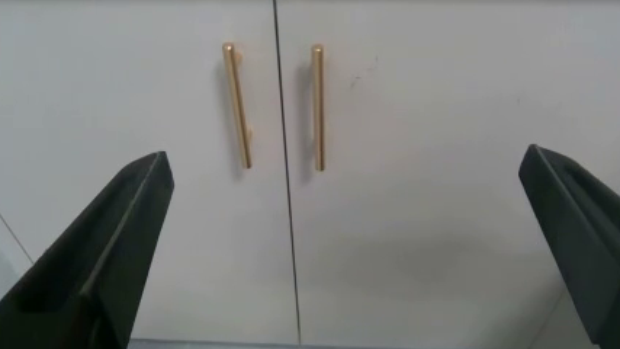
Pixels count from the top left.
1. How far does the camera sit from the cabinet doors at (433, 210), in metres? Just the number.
0.561
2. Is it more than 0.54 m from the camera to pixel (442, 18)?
no
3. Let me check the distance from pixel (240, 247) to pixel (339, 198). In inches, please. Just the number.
6.0
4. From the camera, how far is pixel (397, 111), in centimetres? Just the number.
46.2
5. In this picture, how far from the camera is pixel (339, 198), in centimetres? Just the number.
54.7
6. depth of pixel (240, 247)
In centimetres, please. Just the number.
60.8
